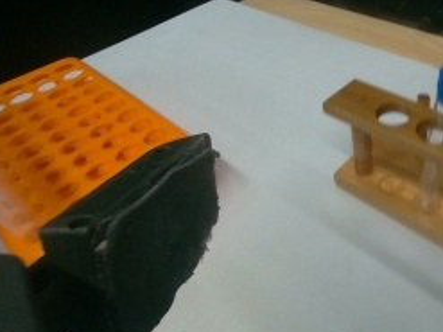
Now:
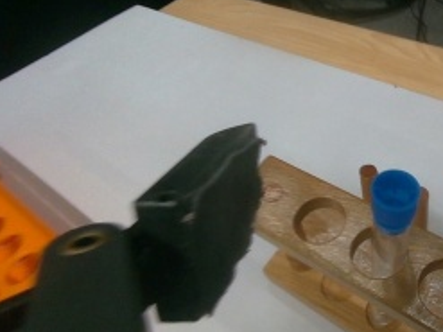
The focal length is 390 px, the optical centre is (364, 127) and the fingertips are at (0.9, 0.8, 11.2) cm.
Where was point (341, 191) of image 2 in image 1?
[406, 101]
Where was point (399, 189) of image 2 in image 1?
out of view
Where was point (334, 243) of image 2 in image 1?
[403, 126]
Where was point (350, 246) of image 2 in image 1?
[415, 127]
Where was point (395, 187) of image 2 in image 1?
out of view
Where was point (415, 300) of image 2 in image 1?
out of view
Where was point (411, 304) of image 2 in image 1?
out of view
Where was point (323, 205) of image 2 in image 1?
[393, 109]
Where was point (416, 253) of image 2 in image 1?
out of view
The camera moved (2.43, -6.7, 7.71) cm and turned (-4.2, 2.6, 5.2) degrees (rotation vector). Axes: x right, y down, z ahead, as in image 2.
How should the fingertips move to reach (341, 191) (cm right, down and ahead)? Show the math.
Match in image 1: (406, 101)
Lens distortion: small
With the camera's turn undone = (406, 101) rotated by (4.2, -2.6, -5.2) degrees = (385, 69)
Shift in y = 69 - 191 = -122 px
Pixels from centre = 69 - 127 = -58 px
Depth = (focal length × move down - pixels from centre × move ahead) / shift = (390 × (-6.7) - (-58) × 7.71) / (-122) = (-2613 - (-447.18)) / (-122) = -2165.82 / (-122) = 17.8 cm
Right of the camera = (x - centre x) × depth / focal length = (341 - 364) × 17.8 / 390 = -1.0 cm
Down from the camera = (y - centre y) × depth / focal length = (191 - 127) × 17.8 / 390 = 2.9 cm
Offset = (right, down, depth) - fingertips = (-1.0, 2.9, 17.8) - (0.9, 0.8, 11.2) = (-1.9, 2.1, 6.6) cm
Between the fingers? no
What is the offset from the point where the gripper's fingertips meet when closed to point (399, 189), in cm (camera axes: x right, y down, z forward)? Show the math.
Match in image 1: out of view, so can't triangulate
Estimated depth ≈ 12.7 cm
Right of the camera = (x - centre x) × depth / focal length = (399 - 364) × 12.7 / 390 = 1.1 cm
Down from the camera = (y - centre y) × depth / focal length = (189 - 127) × 12.7 / 390 = 2.0 cm
Offset = (right, down, depth) - fingertips = (1.1, 2.0, 12.7) - (0.9, 0.8, 11.2) = (0.2, 1.2, 1.5) cm
Between the fingers? maybe
